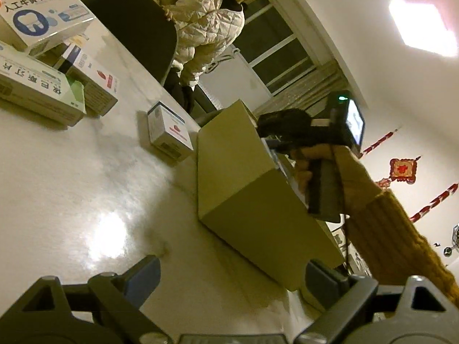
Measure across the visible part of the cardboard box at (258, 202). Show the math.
True size ≈ 11.4 cm
Edges: (214, 233), (288, 182)
Size in the image = √((288 - 214)² + (233 - 182)²) = 90 px
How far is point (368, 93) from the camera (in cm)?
367.9
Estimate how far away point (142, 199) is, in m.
0.259
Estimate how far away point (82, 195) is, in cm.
18.7
